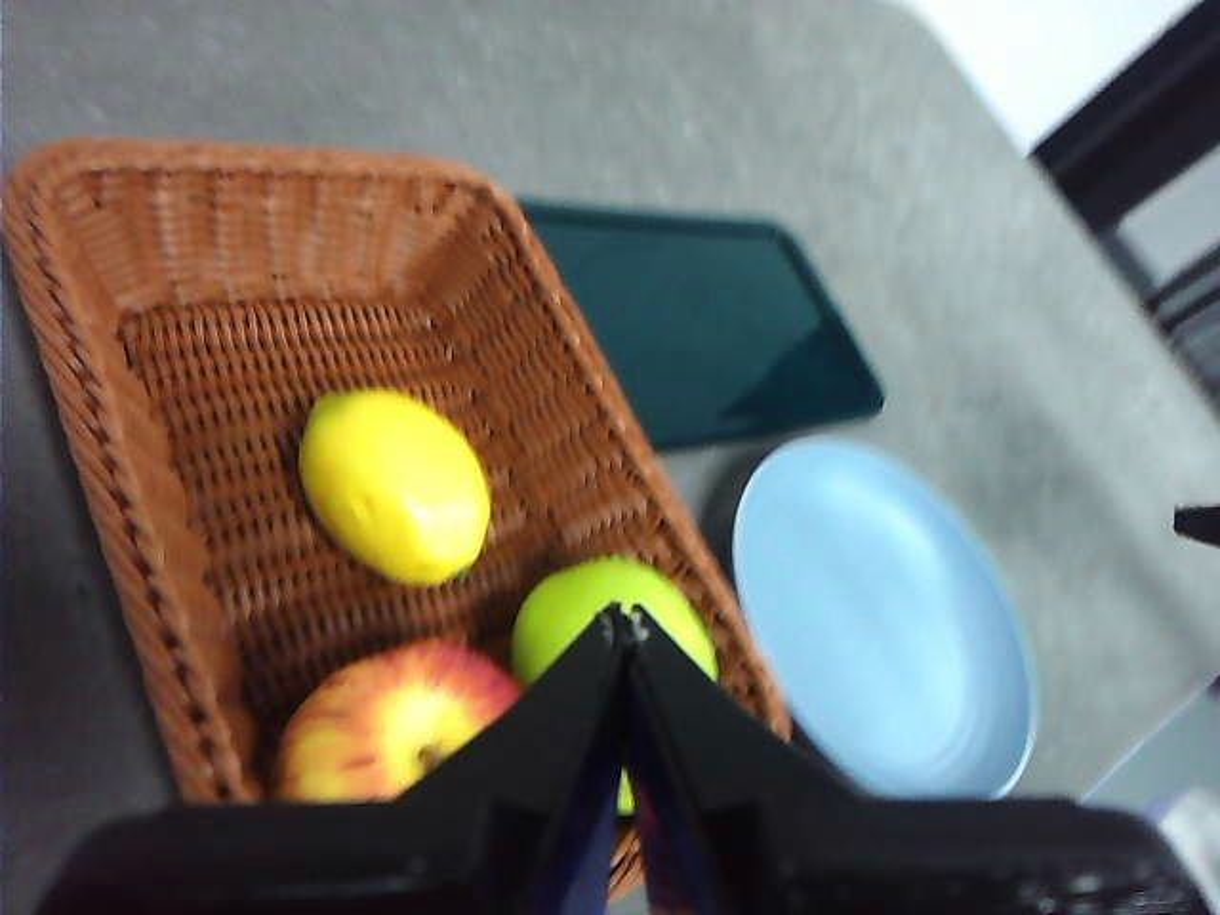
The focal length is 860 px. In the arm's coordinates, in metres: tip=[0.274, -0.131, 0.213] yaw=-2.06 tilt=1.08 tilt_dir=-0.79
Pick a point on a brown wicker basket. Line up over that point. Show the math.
Brown wicker basket: at (212, 250)
Spot straight below the gripper: (319, 883)
Offset right in the image ≈ -0.092 m
Offset up in the image ≈ 0.213 m
Image right, in the arm's axes = (cos(yaw), sin(yaw)) = (cos(-2.06), sin(-2.06)) = (-0.470, -0.883)
Image up, in the arm's axes = (-sin(yaw), cos(yaw)) = (0.883, -0.470)
Move = offset right × image right + offset up × image up = -0.092 × (-0.470, -0.883) + 0.213 × (0.883, -0.470) = (0.231, -0.019) m
Target = tip + move = (0.274, -0.131) + (0.231, -0.019) = (0.505, -0.150) m
Length of the move = √(0.231² + (-0.019)²) = 0.232 m
Lined up already (within 0.02 m)? 0.232 ≥ 0.02, so no
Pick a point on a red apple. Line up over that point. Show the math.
Red apple: at (391, 715)
Spot straight below the gripper: (319, 883)
Offset right in the image ≈ -0.004 m
Offset up in the image ≈ 0.029 m
Image right, in the arm's axes = (cos(yaw), sin(yaw)) = (cos(-2.06), sin(-2.06)) = (-0.470, -0.883)
Image up, in the arm's axes = (-sin(yaw), cos(yaw)) = (0.883, -0.470)
Move = offset right × image right + offset up × image up = -0.004 × (-0.470, -0.883) + 0.029 × (0.883, -0.470) = (0.027, -0.010) m
Target = tip + move = (0.274, -0.131) + (0.027, -0.010) = (0.301, -0.141) m
Length of the move = √(0.027² + (-0.010)²) = 0.029 m
Lined up already (within 0.02 m)? 0.029 ≥ 0.02, so no
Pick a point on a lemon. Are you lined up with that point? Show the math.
Lemon: at (395, 483)
Spot straight below the gripper: (319, 883)
Offset right in the image ≈ -0.012 m (as if seen from straight overhead; perspective puts the point's pixel right of the landing spot)
Offset up in the image ≈ 0.109 m
Image right, in the arm's axes = (cos(yaw), sin(yaw)) = (cos(-2.06), sin(-2.06)) = (-0.470, -0.883)
Image up, in the arm's axes = (-sin(yaw), cos(yaw)) = (0.883, -0.470)
Move = offset right × image right + offset up × image up = -0.012 × (-0.470, -0.883) + 0.109 × (0.883, -0.470) = (0.102, -0.041) m
Target = tip + move = (0.274, -0.131) + (0.102, -0.041) = (0.376, -0.172) m
Length of the move = √(0.102² + (-0.041)²) = 0.110 m
Lined up (within 0.02 m)? 0.110 ≥ 0.02, so no
